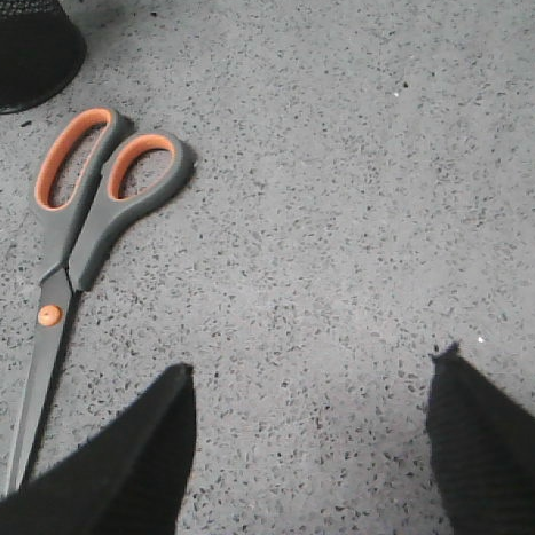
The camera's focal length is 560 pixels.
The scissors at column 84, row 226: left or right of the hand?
Left.
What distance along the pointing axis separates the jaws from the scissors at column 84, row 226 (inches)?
~6.6 in.
